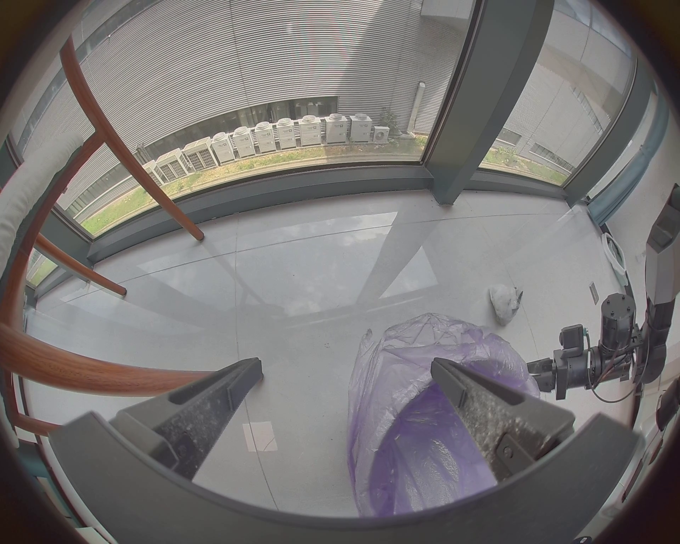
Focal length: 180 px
Operator: depth from camera for the spot at pixel column 187, row 272
In cm, please. A rough figure will do. Number only.
Robot: 41
Operator: What depth does the camera see the spot at pixel column 485, row 177 at? In cm, please. A rough figure will do. Number only.
Robot: 59
Operator: Give me the direct distance from the spot at pixel column 498, row 264 to the spot at pixel column 485, row 177. In cm, please. A rough figure will do. Number only.
Robot: 40
